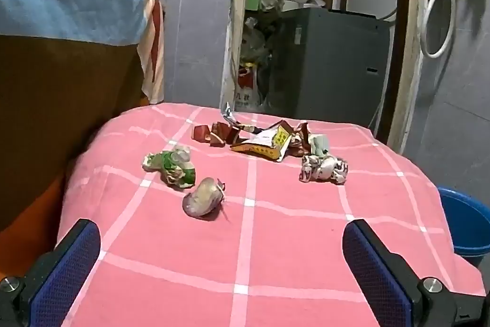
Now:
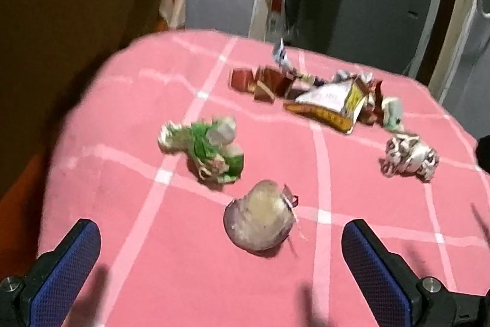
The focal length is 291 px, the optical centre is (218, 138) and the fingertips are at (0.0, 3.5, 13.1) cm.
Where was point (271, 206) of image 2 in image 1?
[209, 190]
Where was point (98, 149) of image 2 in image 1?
[105, 168]
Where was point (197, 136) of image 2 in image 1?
[165, 157]
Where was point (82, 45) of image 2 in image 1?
[87, 111]
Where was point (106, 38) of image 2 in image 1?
[104, 106]
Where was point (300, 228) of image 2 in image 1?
[232, 208]
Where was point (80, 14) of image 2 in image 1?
[89, 87]
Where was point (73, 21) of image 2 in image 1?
[85, 91]
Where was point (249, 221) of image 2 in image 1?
[197, 202]
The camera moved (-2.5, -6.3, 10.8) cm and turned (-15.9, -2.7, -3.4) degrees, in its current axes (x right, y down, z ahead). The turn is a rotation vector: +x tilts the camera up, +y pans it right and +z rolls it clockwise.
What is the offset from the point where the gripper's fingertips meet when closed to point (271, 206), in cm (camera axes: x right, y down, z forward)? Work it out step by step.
Same point in image 1: (209, 190)
Lens distortion: small
With the camera's turn undone = (209, 190) rotated by (15.9, 2.7, 3.4) degrees = (222, 108)
Shift in y = 108 - 206 = -98 px
Pixels from centre = 108 - 138 = -30 px
Depth = (focal length * move down - pixels from centre * move ahead) / shift = (291 * (-6.3) - (-30) * 10.8) / (-98) = (-1833.3 - (-324)) / (-98) = -1509.3 / (-98) = 15.4 cm
Right of the camera = (x - centre x) * depth / focal length = (271 - 218) * 15.4 / 291 = 2.8 cm
Down from the camera = (y - centre y) * depth / focal length = (206 - 138) * 15.4 / 291 = 3.6 cm
From the fingertips = (right, down, depth) - fingertips = (2.8, 3.6, 15.4) - (0.0, 3.5, 13.1) = (2.8, 0.1, 2.3) cm
Between the fingers? no
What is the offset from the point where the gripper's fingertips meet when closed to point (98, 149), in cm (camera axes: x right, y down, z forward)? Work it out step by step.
Same point in image 1: (105, 168)
Lens distortion: small
With the camera's turn undone = (105, 168) rotated by (15.9, 2.7, 3.4) degrees = (120, 80)
Shift in y = 80 - 149 = -69 px
Pixels from centre = 80 - 138 = -58 px
Depth = (focal length * move down - pixels from centre * move ahead) / shift = (291 * (-6.3) - (-58) * 10.8) / (-69) = (-1833.3 - (-626.4)) / (-69) = -1206.9 / (-69) = 17.5 cm
Right of the camera: about -7.6 cm
Down from the camera: about 0.7 cm
From the fingertips = (right, down, depth) - fingertips = (-7.6, 0.7, 17.5) - (0.0, 3.5, 13.1) = (-7.6, -2.8, 4.4) cm
Between the fingers? no
